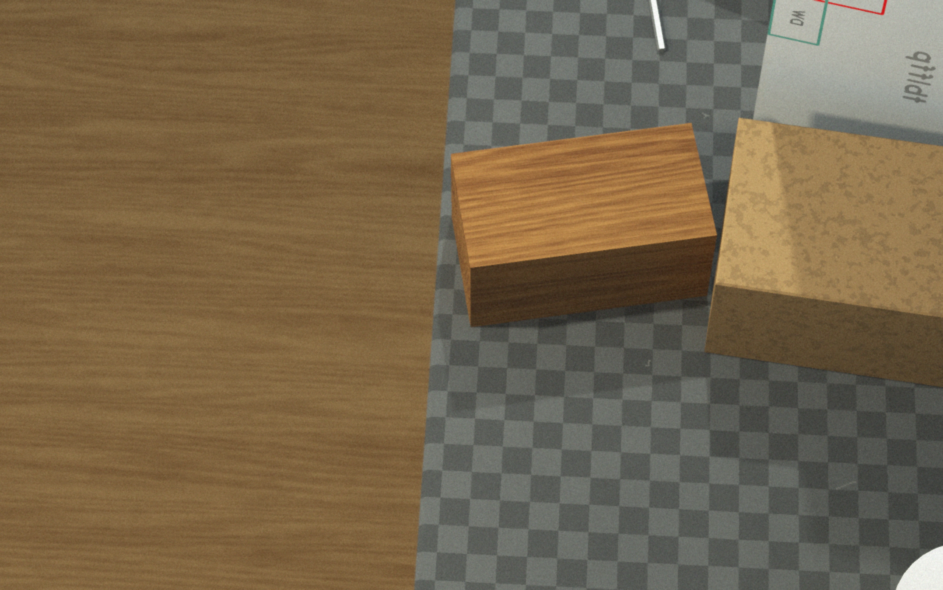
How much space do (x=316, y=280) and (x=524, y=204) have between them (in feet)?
3.591

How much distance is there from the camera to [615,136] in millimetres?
1038

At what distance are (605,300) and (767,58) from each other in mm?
116

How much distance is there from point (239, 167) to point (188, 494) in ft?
0.978

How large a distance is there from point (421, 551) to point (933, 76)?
272 millimetres

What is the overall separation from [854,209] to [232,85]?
49.04 inches

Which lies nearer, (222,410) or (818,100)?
(818,100)

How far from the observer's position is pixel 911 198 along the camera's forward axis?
1.014 meters

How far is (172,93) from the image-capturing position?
2.195 m

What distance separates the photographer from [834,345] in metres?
1.023

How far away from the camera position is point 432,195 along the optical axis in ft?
7.041

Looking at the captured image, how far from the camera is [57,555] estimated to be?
1991 millimetres

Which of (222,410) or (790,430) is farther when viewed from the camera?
(222,410)

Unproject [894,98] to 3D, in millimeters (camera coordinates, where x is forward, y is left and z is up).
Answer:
(1039, -169, 78)

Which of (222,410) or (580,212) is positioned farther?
(222,410)

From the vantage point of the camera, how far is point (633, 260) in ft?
3.358

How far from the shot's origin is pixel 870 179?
3.341 ft

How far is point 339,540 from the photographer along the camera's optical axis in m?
1.997

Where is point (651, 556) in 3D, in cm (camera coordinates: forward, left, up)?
(100.3, -6.9, -10.0)

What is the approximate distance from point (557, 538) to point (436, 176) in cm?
116.6

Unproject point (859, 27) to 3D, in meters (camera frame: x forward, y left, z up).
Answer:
(1.005, -0.149, 0.103)
